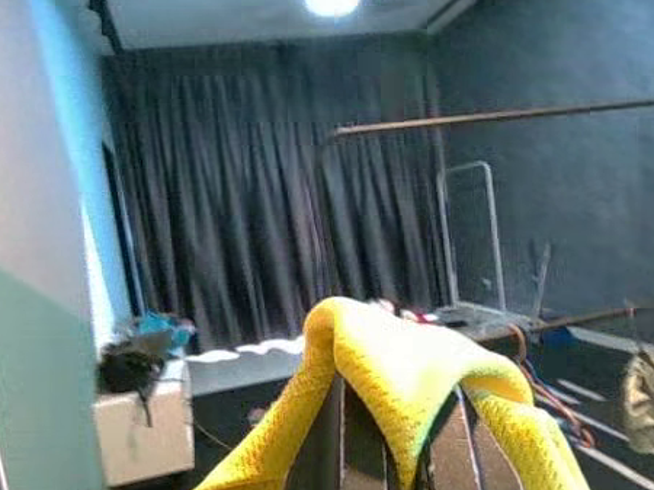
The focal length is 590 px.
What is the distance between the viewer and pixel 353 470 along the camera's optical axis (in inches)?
2.82

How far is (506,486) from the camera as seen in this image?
0.233 feet

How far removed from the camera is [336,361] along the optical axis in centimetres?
8.5

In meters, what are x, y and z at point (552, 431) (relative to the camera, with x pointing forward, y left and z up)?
(0.093, -0.037, -0.030)

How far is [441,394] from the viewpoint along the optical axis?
7.9cm

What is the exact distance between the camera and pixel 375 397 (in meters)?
0.077

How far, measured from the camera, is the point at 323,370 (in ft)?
0.307

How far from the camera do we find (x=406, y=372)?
3.17 inches

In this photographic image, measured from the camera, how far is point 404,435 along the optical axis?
0.243ft

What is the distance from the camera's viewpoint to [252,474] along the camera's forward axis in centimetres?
10.1

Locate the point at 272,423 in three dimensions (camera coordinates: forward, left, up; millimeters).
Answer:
(101, 10, -31)
